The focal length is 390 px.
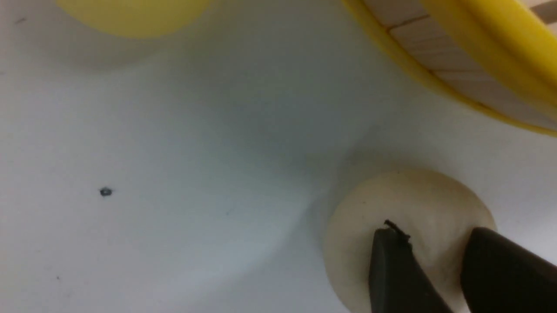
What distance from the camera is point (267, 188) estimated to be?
14.1 centimetres

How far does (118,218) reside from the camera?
0.468 feet

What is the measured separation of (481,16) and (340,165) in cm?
7.6

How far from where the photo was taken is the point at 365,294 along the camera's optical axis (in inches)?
5.25

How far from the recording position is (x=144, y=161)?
5.44 inches

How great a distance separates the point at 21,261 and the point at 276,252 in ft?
0.311

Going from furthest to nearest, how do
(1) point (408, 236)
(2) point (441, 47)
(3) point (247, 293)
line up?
(3) point (247, 293), (1) point (408, 236), (2) point (441, 47)

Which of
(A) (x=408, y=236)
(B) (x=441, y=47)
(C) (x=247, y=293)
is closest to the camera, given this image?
(B) (x=441, y=47)

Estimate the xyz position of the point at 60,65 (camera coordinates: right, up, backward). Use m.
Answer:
(-0.073, 0.032, -0.131)

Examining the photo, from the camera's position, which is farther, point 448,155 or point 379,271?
point 448,155

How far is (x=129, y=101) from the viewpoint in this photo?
0.134 m

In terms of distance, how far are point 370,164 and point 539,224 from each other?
6.8cm

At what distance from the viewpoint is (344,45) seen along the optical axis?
13.1cm

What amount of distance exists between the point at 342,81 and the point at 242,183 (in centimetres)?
5.0

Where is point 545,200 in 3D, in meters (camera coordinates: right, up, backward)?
(0.097, -0.014, -0.144)

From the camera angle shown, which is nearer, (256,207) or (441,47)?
(441,47)

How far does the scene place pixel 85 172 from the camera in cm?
13.9

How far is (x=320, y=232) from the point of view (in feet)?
0.476

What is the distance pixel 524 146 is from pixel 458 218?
0.041 m

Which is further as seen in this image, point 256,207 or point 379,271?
point 256,207

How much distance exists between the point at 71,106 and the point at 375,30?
0.104 meters

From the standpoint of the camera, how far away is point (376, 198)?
13.4 cm

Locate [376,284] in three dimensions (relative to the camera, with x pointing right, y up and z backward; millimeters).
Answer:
(26, -34, -109)
